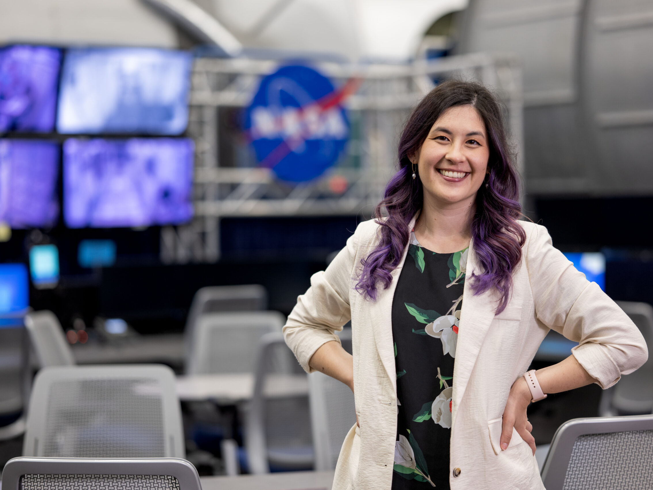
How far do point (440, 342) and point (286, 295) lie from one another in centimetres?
511

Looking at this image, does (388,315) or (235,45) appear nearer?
(388,315)

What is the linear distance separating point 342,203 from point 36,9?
4.58 metres

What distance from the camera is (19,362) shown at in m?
4.00

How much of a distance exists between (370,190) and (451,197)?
8427 mm

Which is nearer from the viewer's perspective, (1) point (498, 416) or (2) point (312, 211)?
(1) point (498, 416)

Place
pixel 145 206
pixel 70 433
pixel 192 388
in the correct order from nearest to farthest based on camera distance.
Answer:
pixel 70 433 → pixel 192 388 → pixel 145 206

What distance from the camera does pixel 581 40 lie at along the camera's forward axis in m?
7.27

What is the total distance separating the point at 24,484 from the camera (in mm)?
1281

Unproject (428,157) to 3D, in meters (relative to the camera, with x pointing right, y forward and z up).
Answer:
(0.19, 1.33, 0.17)

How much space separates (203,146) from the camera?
8.39 metres

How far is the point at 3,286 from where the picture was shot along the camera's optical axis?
4316mm

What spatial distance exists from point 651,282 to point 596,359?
3885mm

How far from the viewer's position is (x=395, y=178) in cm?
144

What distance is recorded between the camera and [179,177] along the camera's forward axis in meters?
6.77

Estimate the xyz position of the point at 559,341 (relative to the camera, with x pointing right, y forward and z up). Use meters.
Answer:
(1.50, 4.50, -0.62)

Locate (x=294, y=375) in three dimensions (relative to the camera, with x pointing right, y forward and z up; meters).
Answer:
(-0.16, 3.55, -0.66)

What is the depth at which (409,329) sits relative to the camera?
131cm

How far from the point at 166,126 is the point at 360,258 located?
5.56 m

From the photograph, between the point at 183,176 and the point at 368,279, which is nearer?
the point at 368,279

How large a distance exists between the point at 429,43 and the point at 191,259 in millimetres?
6509

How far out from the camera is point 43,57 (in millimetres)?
6129

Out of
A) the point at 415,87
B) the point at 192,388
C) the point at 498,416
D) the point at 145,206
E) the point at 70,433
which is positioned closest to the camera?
the point at 498,416
